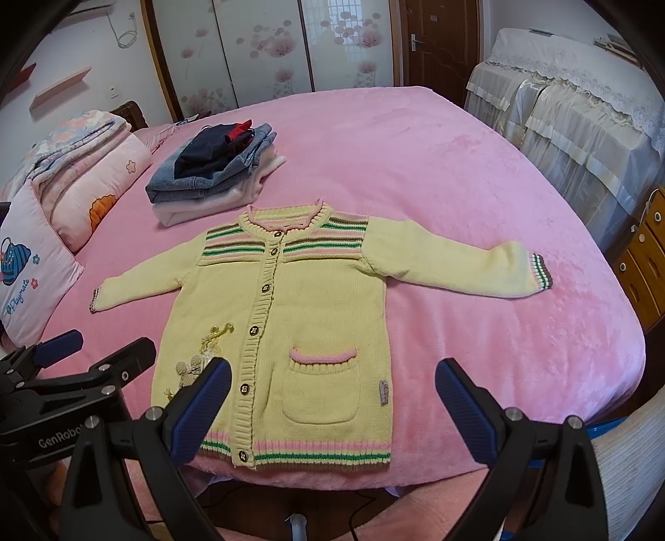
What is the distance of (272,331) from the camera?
0.301 meters

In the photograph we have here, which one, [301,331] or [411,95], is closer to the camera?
[301,331]

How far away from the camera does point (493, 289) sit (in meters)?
0.303

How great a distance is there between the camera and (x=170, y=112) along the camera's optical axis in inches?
65.86

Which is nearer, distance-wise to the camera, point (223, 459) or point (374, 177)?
point (223, 459)

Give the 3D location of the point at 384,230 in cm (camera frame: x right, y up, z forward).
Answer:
(7.8, 8.6, 38.2)

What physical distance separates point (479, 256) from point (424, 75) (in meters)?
2.868

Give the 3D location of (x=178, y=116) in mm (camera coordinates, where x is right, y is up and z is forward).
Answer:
(-1547, 1689, 1765)

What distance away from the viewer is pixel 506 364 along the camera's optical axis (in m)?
0.244

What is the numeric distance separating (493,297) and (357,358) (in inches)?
8.12

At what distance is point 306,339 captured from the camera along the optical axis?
11.51 inches

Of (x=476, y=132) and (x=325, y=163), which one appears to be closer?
(x=325, y=163)

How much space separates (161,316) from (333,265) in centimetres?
28.8

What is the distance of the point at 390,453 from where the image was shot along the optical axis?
0.215 metres

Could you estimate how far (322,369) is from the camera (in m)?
0.267

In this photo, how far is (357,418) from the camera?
23.5 centimetres

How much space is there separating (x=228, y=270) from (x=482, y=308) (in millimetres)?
373
